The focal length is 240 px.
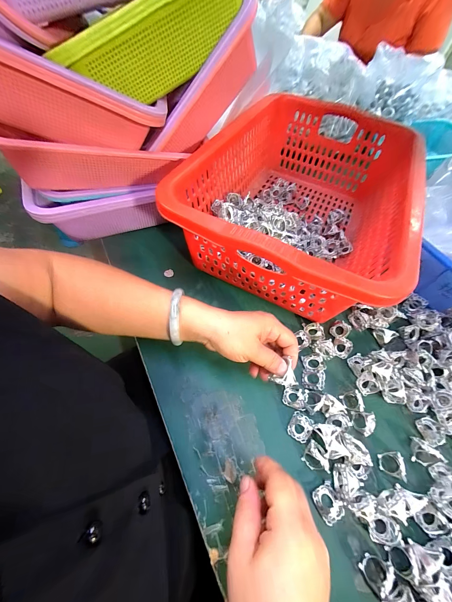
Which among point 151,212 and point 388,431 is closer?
point 388,431

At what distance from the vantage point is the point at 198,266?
0.388 meters

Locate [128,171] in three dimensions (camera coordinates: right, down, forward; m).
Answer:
(-0.145, -0.193, 0.351)

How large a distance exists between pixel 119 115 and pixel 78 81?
0.044 m

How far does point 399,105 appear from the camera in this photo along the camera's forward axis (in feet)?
2.095

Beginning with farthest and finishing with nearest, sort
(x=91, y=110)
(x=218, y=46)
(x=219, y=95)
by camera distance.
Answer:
(x=219, y=95), (x=218, y=46), (x=91, y=110)

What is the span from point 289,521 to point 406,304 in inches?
14.96

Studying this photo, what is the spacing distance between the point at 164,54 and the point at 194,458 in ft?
1.383

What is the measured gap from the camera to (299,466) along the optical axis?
0.894 feet

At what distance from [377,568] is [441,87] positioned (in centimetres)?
106.0

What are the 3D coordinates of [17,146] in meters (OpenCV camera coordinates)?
(-0.235, -0.174, 0.268)

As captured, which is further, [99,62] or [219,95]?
[219,95]

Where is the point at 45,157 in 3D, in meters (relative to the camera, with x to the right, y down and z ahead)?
(-0.222, -0.176, 0.291)

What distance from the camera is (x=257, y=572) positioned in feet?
0.501

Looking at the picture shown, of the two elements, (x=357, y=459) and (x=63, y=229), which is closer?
(x=357, y=459)

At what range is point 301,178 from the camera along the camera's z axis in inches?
23.29

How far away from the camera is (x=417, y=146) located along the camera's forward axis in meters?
0.405

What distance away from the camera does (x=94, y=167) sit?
329 mm

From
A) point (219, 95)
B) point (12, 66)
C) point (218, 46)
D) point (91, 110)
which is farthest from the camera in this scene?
point (219, 95)

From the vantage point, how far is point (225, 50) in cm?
30.7

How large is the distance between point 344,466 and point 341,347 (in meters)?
0.151

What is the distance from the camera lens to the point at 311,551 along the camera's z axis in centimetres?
15.6

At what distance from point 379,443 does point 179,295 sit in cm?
30.2
